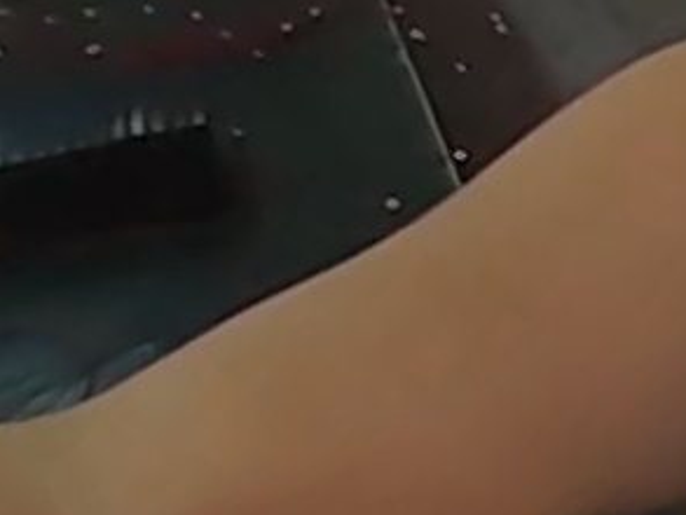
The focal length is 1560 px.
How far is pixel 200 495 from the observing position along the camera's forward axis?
25.0 cm

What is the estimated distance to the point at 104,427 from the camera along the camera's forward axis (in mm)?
264

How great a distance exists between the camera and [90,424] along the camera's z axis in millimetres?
263

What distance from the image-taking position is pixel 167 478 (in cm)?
25.2

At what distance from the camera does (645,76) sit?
363mm
